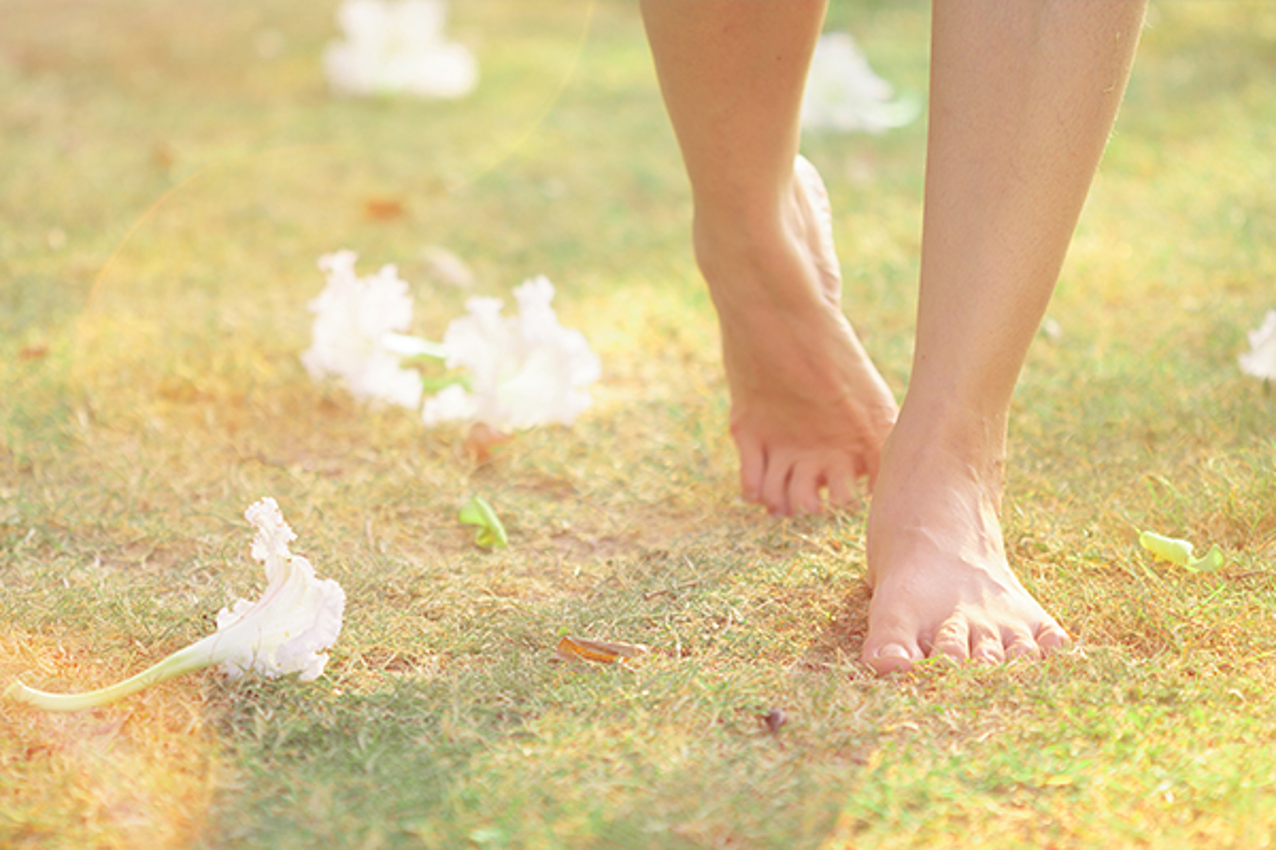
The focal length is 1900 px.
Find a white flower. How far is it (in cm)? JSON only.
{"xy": [279, 608], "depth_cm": 89.6}
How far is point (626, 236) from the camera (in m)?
1.633
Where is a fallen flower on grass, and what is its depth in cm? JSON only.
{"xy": [515, 364], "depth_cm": 122.0}
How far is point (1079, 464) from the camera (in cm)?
113.4
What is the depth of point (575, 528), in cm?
110.9
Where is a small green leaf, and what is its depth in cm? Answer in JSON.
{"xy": [1181, 553], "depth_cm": 98.1}
